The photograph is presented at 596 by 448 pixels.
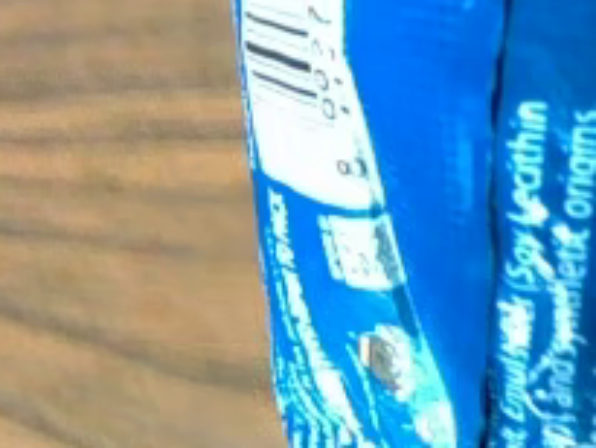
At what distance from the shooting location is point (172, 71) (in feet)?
0.42

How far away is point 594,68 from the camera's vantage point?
59 millimetres

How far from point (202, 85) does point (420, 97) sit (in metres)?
0.06

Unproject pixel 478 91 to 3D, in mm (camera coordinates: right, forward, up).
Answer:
(12, 65, 9)

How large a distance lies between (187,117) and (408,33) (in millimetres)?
62

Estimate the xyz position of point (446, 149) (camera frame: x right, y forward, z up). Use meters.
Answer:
(0.011, 0.068, 0.005)

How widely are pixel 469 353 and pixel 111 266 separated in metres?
0.08

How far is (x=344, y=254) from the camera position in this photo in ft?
0.26

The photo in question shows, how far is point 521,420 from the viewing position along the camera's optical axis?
6.8 cm

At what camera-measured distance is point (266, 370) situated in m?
0.12

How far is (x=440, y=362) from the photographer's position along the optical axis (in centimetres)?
7.4

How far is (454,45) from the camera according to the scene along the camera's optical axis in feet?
0.21

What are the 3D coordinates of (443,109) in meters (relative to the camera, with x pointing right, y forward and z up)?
(0.010, 0.067, 0.008)

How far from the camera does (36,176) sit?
0.15 m

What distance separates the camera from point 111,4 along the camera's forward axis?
0.436 feet

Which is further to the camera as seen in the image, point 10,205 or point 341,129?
point 10,205

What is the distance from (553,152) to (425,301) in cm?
1.7

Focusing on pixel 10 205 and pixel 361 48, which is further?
pixel 10 205
